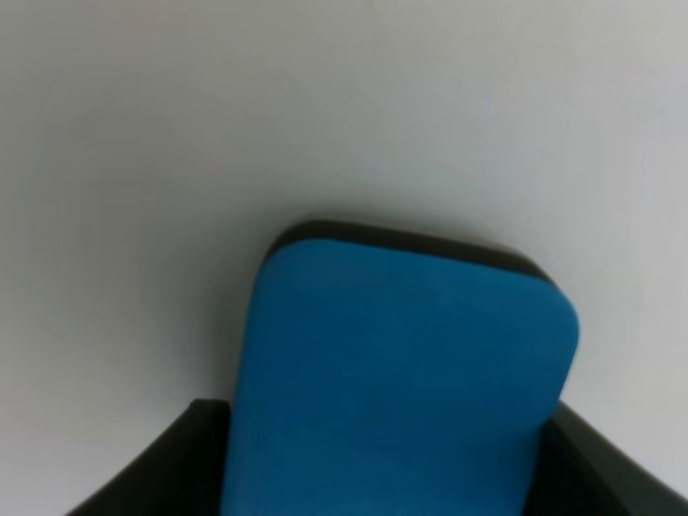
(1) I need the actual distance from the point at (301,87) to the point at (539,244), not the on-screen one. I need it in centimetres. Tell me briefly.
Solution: About 5.3 cm apart.
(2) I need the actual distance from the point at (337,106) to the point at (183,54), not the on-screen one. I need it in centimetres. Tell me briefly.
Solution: About 2.7 cm apart.
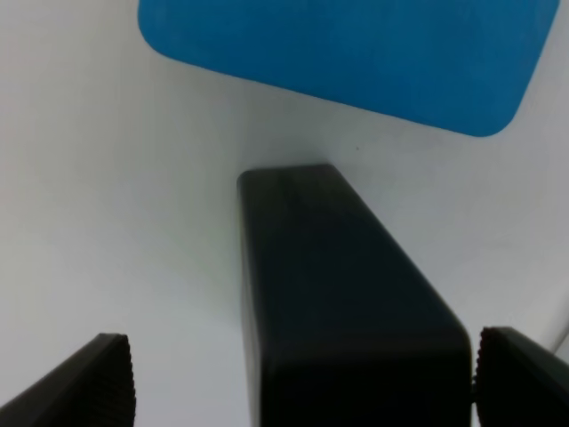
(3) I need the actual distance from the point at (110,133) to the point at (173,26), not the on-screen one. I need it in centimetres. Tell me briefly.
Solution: About 4.1 cm apart.
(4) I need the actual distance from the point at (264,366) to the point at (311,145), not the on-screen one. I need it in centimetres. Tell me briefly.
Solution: About 10.4 cm apart.
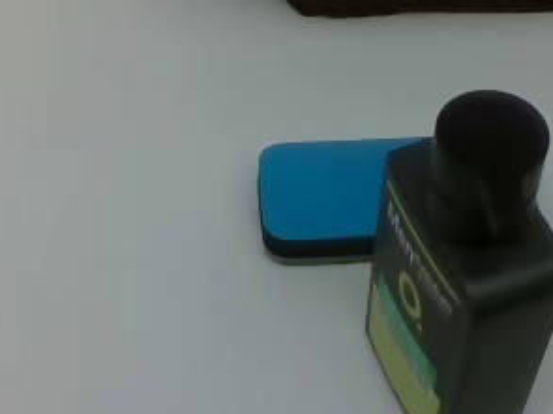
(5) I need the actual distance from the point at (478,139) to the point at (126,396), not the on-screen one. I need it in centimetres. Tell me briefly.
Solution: About 17.3 cm apart.
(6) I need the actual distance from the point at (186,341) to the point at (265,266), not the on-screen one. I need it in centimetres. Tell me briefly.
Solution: About 4.5 cm apart.
